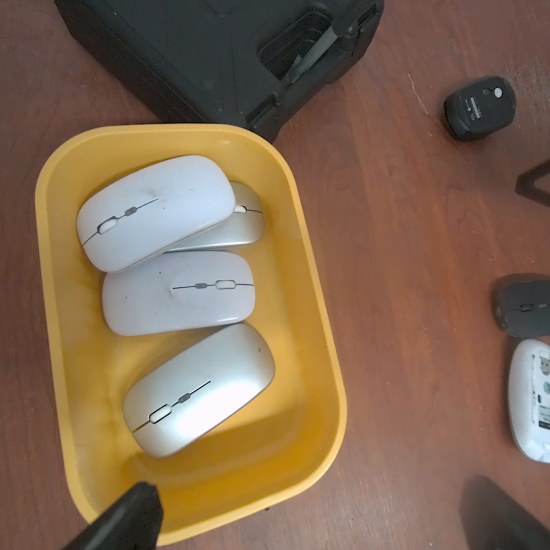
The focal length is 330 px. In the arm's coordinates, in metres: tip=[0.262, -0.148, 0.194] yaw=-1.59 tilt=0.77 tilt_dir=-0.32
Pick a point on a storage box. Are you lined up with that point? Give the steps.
Storage box: at (264, 456)
Going straight down, the gripper lands at: (252, 429)
Offset right in the picture ≈ 0.010 m
Offset up in the picture ≈ -0.019 m
Picture right, in the arm's axes = (cos(yaw), sin(yaw)) = (cos(-1.59), sin(-1.59)) = (-0.019, -1.000)
Picture up, in the arm's axes = (-sin(yaw), cos(yaw)) = (1.000, -0.019)
Move = offset right × picture right + offset up × picture up = 0.010 × (-0.019, -1.000) + (-0.019) × (1.000, -0.019) = (-0.019, -0.010) m
Target = tip + move = (0.262, -0.148) + (-0.019, -0.010) = (0.243, -0.158) m
Length of the move = √((-0.019)² + (-0.010)²) = 0.021 m
Lined up (within 0.02 m)? 0.021 ≥ 0.02, so no
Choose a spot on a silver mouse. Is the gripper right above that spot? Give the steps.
Silver mouse: at (215, 376)
Going straight down, the gripper lands at: (252, 429)
Offset right in the picture ≈ -0.031 m
Offset up in the picture ≈ 0.037 m
Picture right, in the arm's axes = (cos(yaw), sin(yaw)) = (cos(-1.59), sin(-1.59)) = (-0.019, -1.000)
Picture up, in the arm's axes = (-sin(yaw), cos(yaw)) = (1.000, -0.019)
Move = offset right × picture right + offset up × picture up = -0.031 × (-0.019, -1.000) + 0.037 × (1.000, -0.019) = (0.038, 0.030) m
Target = tip + move = (0.262, -0.148) + (0.038, 0.030) = (0.300, -0.118) m
Length of the move = √(0.038² + 0.030²) = 0.048 m
Lined up (within 0.02 m)? 0.048 ≥ 0.02, so no
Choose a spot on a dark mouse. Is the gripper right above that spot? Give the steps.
Dark mouse: at (536, 307)
Going straight down, the gripper lands at: (252, 429)
Offset right in the picture ≈ 0.302 m
Offset up in the picture ≈ 0.111 m
Picture right, in the arm's axes = (cos(yaw), sin(yaw)) = (cos(-1.59), sin(-1.59)) = (-0.019, -1.000)
Picture up, in the arm's axes = (-sin(yaw), cos(yaw)) = (1.000, -0.019)
Move = offset right × picture right + offset up × picture up = 0.302 × (-0.019, -1.000) + 0.111 × (1.000, -0.019) = (0.105, -0.304) m
Target = tip + move = (0.262, -0.148) + (0.105, -0.304) = (0.367, -0.452) m
Length of the move = √(0.105² + (-0.304)²) = 0.322 m
Lined up (within 0.02 m)? 0.322 ≥ 0.02, so no
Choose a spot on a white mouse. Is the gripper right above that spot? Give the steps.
White mouse: at (173, 199)
Going straight down, the gripper lands at: (252, 429)
Offset right in the picture ≈ -0.068 m
Offset up in the picture ≈ 0.150 m
Picture right, in the arm's axes = (cos(yaw), sin(yaw)) = (cos(-1.59), sin(-1.59)) = (-0.019, -1.000)
Picture up, in the arm's axes = (-sin(yaw), cos(yaw)) = (1.000, -0.019)
Move = offset right × picture right + offset up × picture up = -0.068 × (-0.019, -1.000) + 0.150 × (1.000, -0.019) = (0.151, 0.065) m
Target = tip + move = (0.262, -0.148) + (0.151, 0.065) = (0.413, -0.083) m
Length of the move = √(0.151² + 0.065²) = 0.164 m
Lined up (within 0.02 m)? 0.164 ≥ 0.02, so no
